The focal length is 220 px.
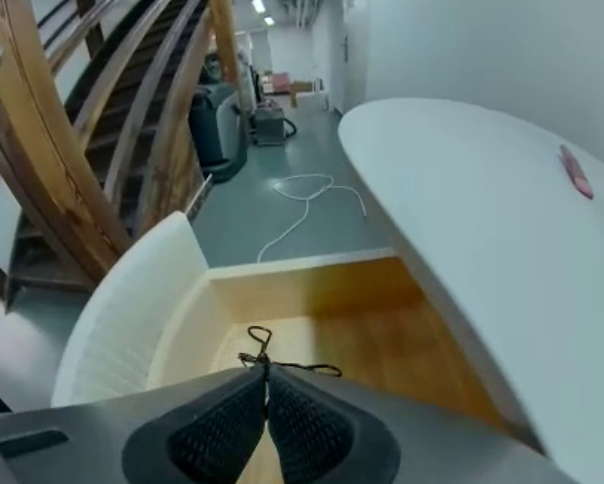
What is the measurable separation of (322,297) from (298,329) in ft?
0.191

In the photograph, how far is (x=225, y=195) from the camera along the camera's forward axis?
157.1 centimetres

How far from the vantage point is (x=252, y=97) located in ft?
7.986

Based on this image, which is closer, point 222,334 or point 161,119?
point 222,334

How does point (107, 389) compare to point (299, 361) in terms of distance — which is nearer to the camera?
point (107, 389)

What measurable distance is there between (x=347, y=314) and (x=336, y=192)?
135.8 cm

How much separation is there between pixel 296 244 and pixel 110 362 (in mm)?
1083

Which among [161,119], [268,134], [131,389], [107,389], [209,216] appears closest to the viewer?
[107,389]

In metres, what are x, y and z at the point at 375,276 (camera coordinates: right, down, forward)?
(0.089, 0.040, 0.266)

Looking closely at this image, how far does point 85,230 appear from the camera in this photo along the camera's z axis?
0.411 meters

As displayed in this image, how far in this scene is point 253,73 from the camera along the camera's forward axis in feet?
8.439

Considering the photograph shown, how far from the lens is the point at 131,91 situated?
112.1 centimetres

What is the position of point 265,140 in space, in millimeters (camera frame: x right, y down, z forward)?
(-368, -1085, 2289)

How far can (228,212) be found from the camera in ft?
4.649

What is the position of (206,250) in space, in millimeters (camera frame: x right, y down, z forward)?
(-521, 44, 1152)

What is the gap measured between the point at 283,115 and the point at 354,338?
7.633 feet

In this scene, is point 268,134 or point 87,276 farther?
point 268,134

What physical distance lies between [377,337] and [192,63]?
6.106 ft

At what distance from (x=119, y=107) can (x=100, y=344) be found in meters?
1.695

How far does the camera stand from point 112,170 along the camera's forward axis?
1.922 ft

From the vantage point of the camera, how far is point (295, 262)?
0.243 metres

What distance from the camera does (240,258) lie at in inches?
43.79

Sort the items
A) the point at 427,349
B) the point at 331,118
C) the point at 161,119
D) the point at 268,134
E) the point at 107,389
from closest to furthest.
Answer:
1. the point at 107,389
2. the point at 427,349
3. the point at 161,119
4. the point at 268,134
5. the point at 331,118
